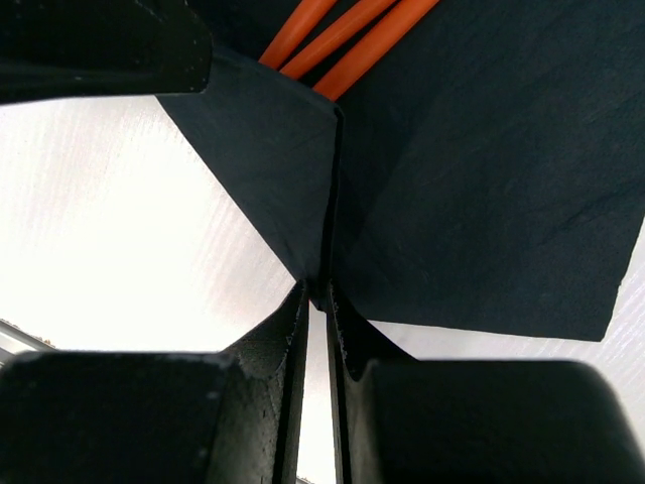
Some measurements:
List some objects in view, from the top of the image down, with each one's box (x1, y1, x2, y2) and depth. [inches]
1. orange stick: [313, 0, 439, 101], 4.7 in
2. orange stick: [280, 0, 396, 80], 4.7 in
3. orange stick: [260, 0, 337, 69], 5.1 in

